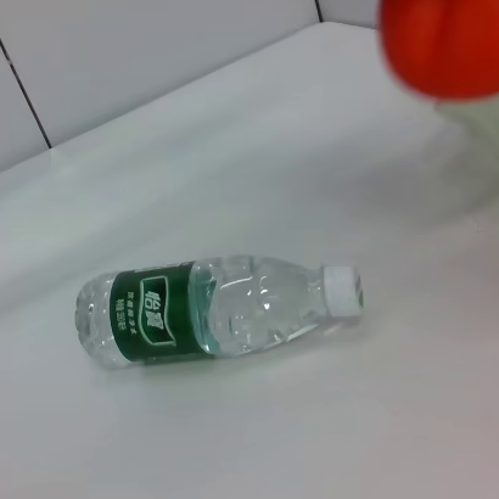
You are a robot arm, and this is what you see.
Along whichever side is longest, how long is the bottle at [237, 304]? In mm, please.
~180 millimetres
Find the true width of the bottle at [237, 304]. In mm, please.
~60 millimetres
